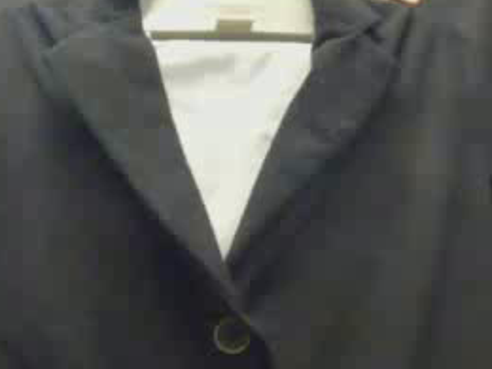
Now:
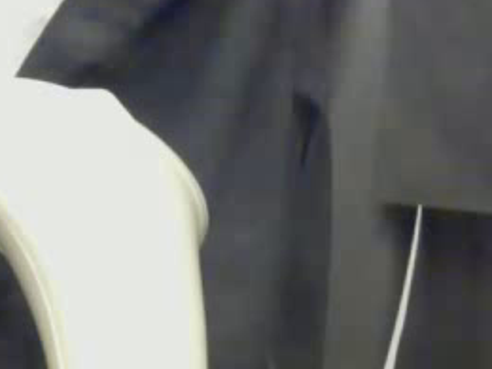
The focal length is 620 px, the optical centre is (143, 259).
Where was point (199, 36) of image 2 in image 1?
[402, 138]
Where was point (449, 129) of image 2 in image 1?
out of view
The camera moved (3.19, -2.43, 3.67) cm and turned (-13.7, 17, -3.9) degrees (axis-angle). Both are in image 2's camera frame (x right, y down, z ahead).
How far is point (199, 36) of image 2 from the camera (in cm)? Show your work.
In image 1: (402, 138)
Lens distortion: too large to triangulate
Depth ~ 34.3 cm
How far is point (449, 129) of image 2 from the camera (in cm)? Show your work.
In image 1: out of view, so can't triangulate
Depth ~ 77.5 cm
